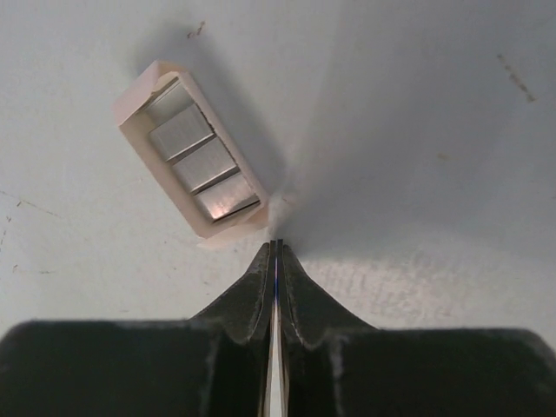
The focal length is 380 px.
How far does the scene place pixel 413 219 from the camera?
0.124 metres

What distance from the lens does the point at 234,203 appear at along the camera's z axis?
0.467 feet

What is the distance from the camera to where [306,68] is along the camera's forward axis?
0.115 m

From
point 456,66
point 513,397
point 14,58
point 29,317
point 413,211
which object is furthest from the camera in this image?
point 29,317

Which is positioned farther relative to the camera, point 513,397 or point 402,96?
point 402,96

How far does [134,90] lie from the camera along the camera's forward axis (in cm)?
12.8

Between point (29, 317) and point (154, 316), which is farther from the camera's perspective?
point (29, 317)

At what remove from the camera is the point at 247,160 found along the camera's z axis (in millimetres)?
138

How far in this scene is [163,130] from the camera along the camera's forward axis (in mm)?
136

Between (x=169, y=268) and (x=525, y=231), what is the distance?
148 millimetres

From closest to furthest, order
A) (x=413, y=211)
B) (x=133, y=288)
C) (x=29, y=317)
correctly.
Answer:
(x=413, y=211), (x=133, y=288), (x=29, y=317)

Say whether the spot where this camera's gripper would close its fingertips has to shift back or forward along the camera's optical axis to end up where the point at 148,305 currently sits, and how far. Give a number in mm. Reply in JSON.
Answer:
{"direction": "forward", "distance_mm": 55}

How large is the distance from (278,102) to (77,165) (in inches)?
4.26

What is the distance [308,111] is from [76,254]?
0.529 feet

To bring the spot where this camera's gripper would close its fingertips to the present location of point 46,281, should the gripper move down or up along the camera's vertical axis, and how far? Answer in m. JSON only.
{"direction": "down", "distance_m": 0.030}

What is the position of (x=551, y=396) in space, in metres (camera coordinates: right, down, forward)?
(0.022, 0.015, 0.030)

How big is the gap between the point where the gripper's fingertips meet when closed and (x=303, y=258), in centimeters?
1.2

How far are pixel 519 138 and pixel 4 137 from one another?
221 millimetres

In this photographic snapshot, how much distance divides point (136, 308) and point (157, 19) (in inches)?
6.01

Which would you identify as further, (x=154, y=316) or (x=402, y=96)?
(x=154, y=316)

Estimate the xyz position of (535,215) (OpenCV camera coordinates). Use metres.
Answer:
(0.076, 0.002, 0.109)

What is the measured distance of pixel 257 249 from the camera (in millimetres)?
156

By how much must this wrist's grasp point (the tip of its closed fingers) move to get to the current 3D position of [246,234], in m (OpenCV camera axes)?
(-0.012, -0.007, 0.003)

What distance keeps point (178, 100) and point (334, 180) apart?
6.2cm

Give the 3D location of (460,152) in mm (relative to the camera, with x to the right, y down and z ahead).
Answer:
(53, -16, 109)

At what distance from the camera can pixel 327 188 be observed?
5.17 inches

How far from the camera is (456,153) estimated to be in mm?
110
